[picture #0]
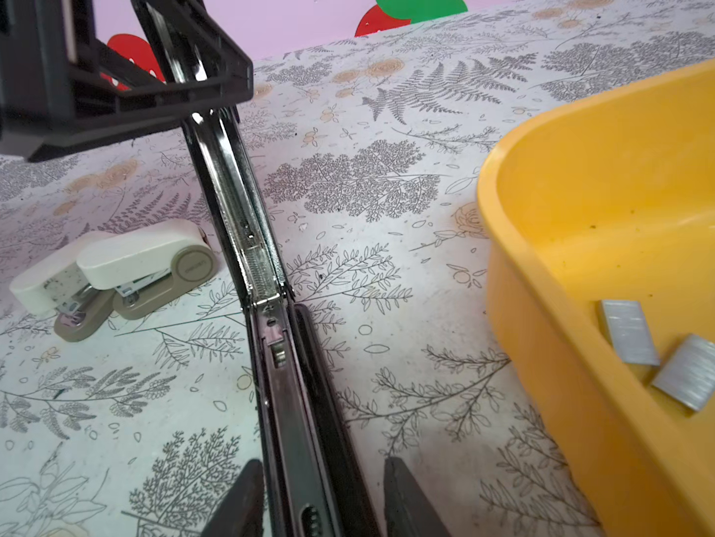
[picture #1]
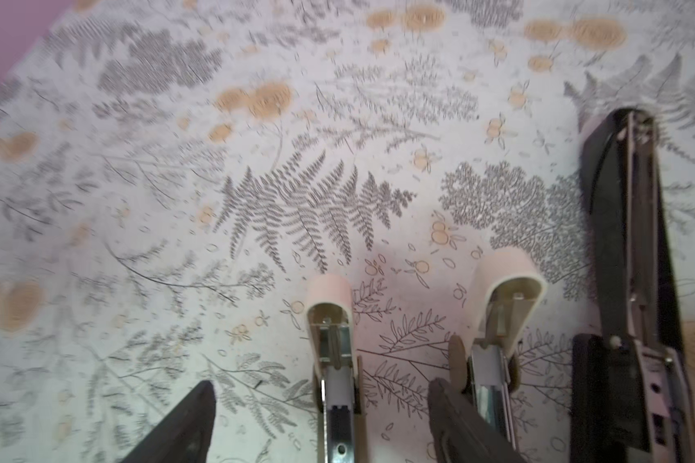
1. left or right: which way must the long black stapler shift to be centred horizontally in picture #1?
left
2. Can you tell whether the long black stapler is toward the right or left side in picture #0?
left
